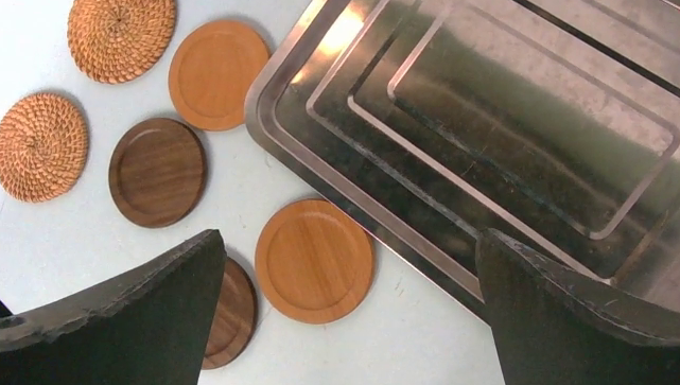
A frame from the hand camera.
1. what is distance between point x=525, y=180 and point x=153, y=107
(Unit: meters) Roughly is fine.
About 0.30 m
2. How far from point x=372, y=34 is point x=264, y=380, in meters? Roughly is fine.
About 0.27 m
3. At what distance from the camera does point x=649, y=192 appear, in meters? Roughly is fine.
About 0.28 m
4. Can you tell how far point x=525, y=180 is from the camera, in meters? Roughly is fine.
About 0.30 m
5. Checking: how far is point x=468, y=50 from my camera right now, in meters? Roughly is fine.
About 0.32 m
